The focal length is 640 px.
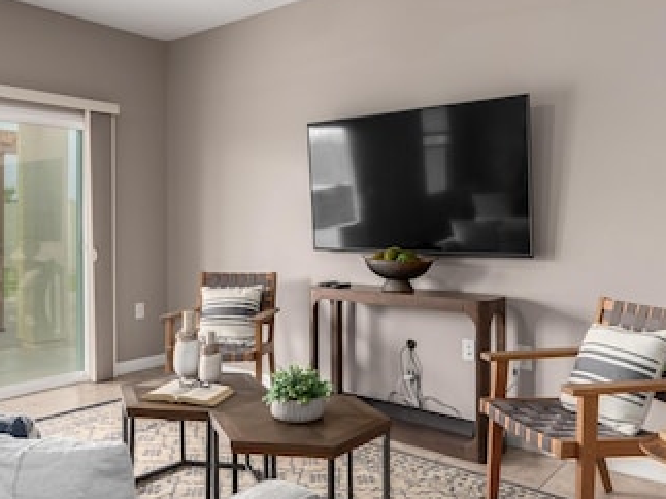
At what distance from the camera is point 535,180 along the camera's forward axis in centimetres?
330

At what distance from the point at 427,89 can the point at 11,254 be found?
2.97 metres

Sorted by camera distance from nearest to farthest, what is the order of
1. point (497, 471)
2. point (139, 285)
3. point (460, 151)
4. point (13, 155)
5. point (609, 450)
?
point (609, 450), point (497, 471), point (460, 151), point (13, 155), point (139, 285)

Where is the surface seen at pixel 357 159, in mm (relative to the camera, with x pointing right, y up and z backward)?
(146, 550, -3875)

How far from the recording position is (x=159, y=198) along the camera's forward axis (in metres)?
5.16

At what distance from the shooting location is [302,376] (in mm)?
2249

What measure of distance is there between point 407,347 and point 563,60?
1.79m

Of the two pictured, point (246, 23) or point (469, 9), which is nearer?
point (469, 9)

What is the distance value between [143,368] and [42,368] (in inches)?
30.2

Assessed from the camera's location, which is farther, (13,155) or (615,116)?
(13,155)

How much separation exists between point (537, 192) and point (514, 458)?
1327 millimetres

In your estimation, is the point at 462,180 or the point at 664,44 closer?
the point at 664,44

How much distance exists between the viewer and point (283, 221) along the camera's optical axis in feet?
14.5

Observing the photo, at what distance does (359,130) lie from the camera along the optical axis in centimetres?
385

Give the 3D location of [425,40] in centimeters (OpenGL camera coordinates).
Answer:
(53, 122, -368)

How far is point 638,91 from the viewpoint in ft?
9.77

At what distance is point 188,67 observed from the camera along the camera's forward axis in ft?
16.3

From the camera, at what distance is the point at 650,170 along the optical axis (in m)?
2.96

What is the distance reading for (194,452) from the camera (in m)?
3.26

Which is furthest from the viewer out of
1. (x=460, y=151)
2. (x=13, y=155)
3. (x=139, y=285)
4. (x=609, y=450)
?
(x=139, y=285)

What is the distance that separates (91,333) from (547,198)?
3.29 m

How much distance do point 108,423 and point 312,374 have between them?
1.98m

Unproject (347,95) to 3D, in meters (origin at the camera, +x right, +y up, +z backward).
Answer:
(0.09, 0.98, -4.03)
